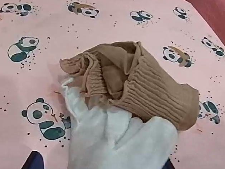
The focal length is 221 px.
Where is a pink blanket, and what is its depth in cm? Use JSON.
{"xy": [220, 5], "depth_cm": 33.3}
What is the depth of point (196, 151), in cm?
16.2
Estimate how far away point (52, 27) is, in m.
0.207
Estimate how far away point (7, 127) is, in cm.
14.2
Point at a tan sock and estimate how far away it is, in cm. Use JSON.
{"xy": [137, 81], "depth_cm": 12.9}
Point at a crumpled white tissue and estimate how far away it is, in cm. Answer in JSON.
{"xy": [116, 156], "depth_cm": 10.9}
